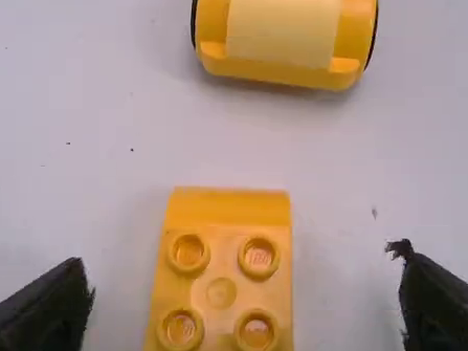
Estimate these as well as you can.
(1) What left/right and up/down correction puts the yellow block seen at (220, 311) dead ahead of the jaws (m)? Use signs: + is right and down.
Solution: -0.005, 0.001
